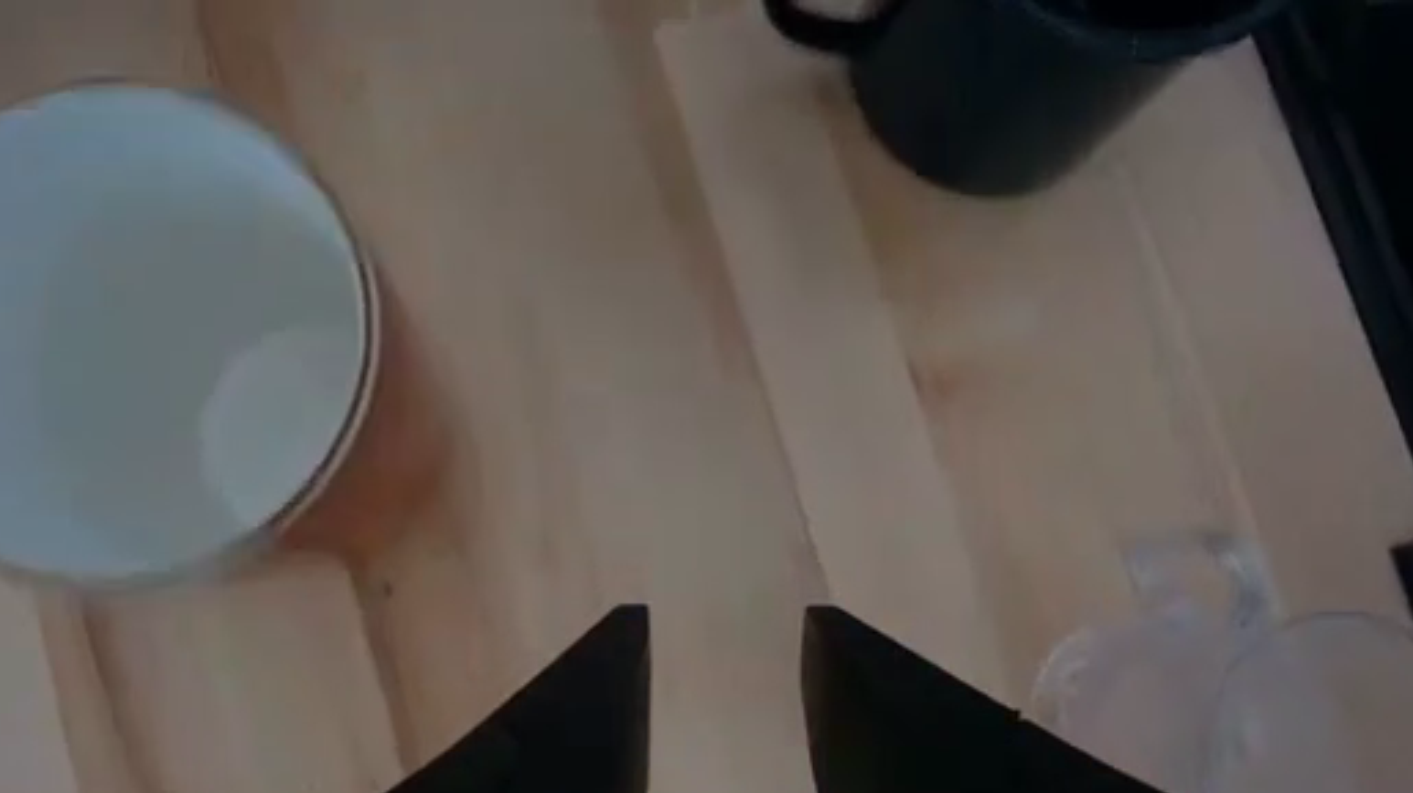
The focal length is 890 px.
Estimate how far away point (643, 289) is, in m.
0.280
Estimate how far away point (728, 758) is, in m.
0.265
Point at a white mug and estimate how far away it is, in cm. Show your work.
Pixel: (108, 330)
Edge pixels: (65, 583), (125, 85)
Size in pixels = sqrt((125 - 65)^2 + (583 - 85)^2) = 502 px
True size: about 9.0 cm
Distance = focal length * true size / size in pixels = 890 * 9.0 / 502 = 16.0 cm
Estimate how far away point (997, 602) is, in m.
0.274
